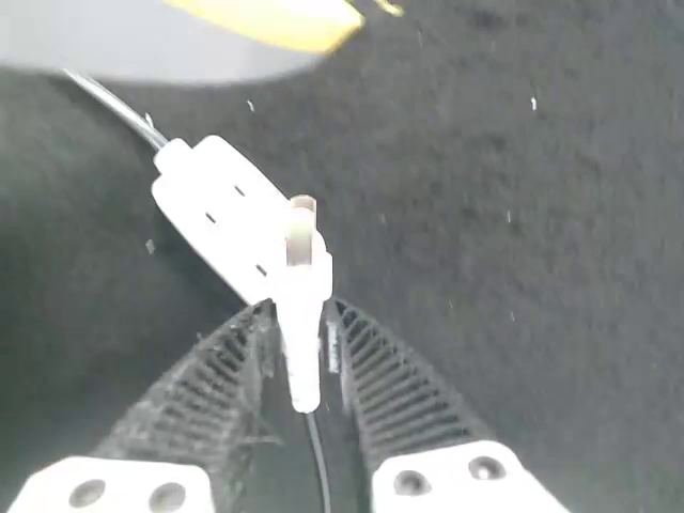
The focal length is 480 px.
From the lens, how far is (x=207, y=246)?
5.59 inches

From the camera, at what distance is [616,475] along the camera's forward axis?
190 mm

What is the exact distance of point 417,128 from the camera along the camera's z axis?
0.589ft

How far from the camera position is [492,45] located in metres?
0.188

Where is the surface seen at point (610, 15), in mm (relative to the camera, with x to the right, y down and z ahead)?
(114, -97, 201)

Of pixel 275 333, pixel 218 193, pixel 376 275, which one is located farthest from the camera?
pixel 376 275

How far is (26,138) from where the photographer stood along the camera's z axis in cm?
15.2

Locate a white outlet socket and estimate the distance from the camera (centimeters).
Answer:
(213, 220), 14.3 centimeters

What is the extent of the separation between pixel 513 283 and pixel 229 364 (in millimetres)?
124

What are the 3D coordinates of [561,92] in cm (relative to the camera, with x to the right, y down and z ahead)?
(9.0, -6.2, 19.4)

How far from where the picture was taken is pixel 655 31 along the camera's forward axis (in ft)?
0.677

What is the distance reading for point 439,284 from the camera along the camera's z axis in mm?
179

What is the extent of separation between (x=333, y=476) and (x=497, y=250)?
0.330 feet

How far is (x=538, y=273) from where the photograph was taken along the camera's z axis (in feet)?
0.616

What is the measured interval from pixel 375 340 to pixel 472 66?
12.6 centimetres

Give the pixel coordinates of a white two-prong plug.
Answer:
[304, 288]

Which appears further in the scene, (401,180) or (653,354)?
(653,354)

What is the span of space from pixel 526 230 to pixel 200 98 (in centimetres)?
12.9

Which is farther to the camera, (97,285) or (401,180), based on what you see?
(401,180)
